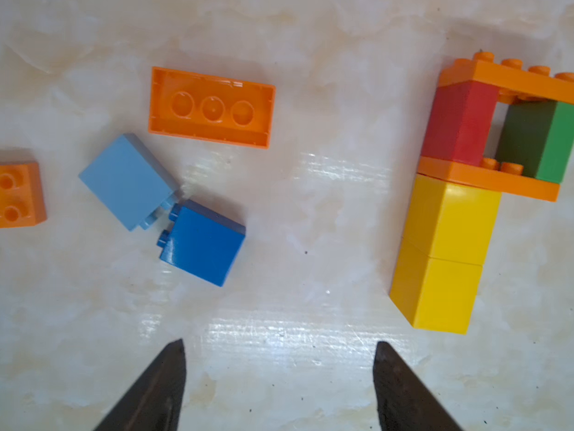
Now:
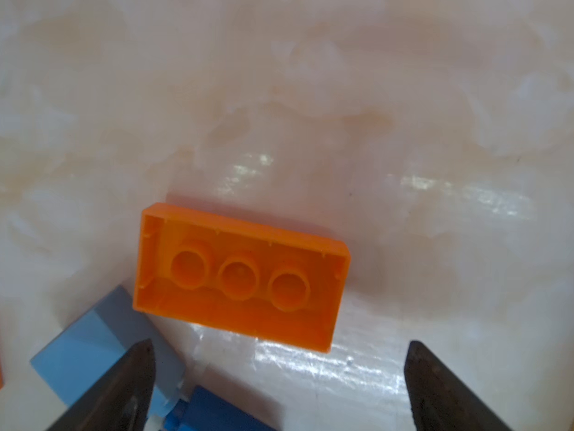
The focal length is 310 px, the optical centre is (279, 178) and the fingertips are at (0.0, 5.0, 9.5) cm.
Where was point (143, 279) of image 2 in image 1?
[153, 112]
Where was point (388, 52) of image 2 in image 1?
out of view
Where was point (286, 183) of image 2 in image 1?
[237, 58]
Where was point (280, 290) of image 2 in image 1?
[237, 113]
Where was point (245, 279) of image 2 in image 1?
[216, 109]
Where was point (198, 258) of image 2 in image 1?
[188, 97]
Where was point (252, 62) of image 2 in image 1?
out of view
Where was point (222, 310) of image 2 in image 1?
[203, 129]
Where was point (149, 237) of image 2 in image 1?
[157, 84]
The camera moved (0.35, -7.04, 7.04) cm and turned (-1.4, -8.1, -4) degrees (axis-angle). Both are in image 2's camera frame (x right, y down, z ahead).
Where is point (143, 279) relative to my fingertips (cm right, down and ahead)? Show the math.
Match in image 1: (153, 112)
Lens distortion: small
Corrected for the turn = (153, 112) rotated by (1.4, 8.1, 4) degrees = (206, 100)
Disparity in y = 100 − 279 = -179 px
Pixels from centre = 100 − 178 = -78 px
Depth = (focal length × move down − pixels from centre × move ahead) ÷ disparity = (310 × (-7.04) − (-78) × 7.04) ÷ (-179) = (-2182.4 − (-549.12)) ÷ (-179) = -1633.28 ÷ (-179) = 9.1 cm
Right of the camera ≈ -4.0 cm
Down from the camera ≈ 2.8 cm
Offset = (right, down, depth) − fingertips = (-4.0, 2.8, 9.1) − (0.0, 5.0, 9.5) = (-4.0, -2.2, -0.4) cm
Between the fingers? no
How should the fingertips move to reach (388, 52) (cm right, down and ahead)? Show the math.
Match in image 1: out of view, so can't triangulate
Estimated depth ≈ 9.5 cm
Right of the camera ≈ 3.4 cm
Down from the camera ≈ -3.6 cm
Offset = (right, down, depth) − fingertips = (3.4, -3.6, 9.5) − (0.0, 5.0, 9.5) = (3.4, -8.6, 0.0) cm
Between the fingers? no
